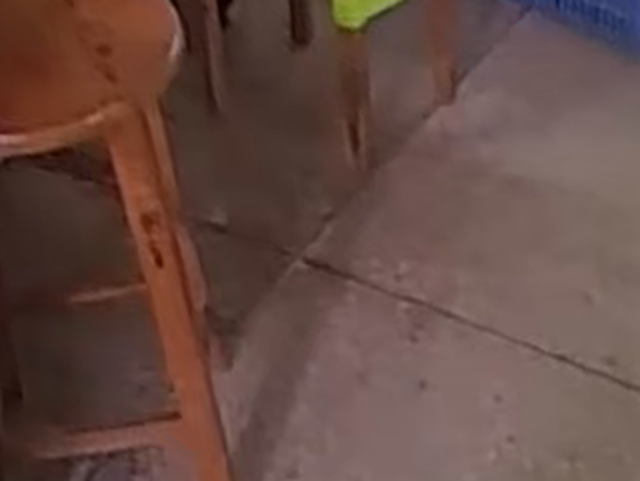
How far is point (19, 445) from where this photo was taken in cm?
163.4

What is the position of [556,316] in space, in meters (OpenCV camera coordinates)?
(0.324, 0.105, 1.997)

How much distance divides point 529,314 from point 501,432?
8.21 inches

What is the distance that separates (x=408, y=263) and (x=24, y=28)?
764 millimetres

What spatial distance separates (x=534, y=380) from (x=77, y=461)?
598 mm

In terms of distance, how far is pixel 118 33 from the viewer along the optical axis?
1.472 metres

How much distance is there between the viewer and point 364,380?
1.956 metres

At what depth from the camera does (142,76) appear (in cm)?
150.4

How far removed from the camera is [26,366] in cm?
190.6

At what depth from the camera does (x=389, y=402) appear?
1.921 metres

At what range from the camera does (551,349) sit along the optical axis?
193.7 cm

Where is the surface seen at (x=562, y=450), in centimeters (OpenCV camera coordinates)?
(30.3, 26.3, 182.7)

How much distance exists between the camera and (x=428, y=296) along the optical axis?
2058mm

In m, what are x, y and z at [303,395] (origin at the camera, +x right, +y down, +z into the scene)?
(-0.020, 0.196, 1.865)

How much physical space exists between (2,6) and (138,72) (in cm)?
15.3

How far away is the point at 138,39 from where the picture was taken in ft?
4.845

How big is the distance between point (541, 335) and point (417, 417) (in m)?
0.219

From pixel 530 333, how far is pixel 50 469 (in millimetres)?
666
